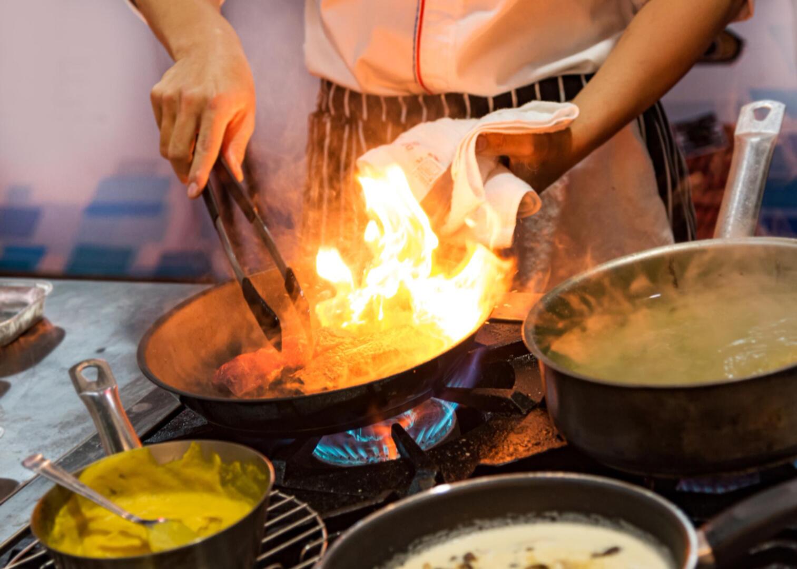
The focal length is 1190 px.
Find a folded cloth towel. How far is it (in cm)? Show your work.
Location: (469, 169)
Edge pixels: (358, 169), (577, 116)
Span in pixels = √((577 - 358)² + (169 - 116)²) = 225 px
True span ≈ 22.0 cm
Depth = focal length · true span / span in pixels = 1190 · 22.0 / 225 = 116.4 cm
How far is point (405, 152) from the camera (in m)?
1.201
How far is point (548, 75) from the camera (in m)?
1.367
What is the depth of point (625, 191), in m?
1.442
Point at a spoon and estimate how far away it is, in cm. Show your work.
Location: (155, 528)
Edge pixels: (26, 459), (186, 543)
Span in pixels = √((186 - 26)² + (543 - 459)²) = 181 px
True span ≈ 12.6 cm
Depth = focal length · true span / span in pixels = 1190 · 12.6 / 181 = 82.8 cm
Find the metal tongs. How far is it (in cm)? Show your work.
Location: (266, 237)
Edge pixels: (214, 164), (311, 344)
Span in pixels = √((311 - 214)² + (344 - 164)²) = 204 px
True span ≈ 19.3 cm
Depth = focal length · true span / span in pixels = 1190 · 19.3 / 204 = 112.6 cm
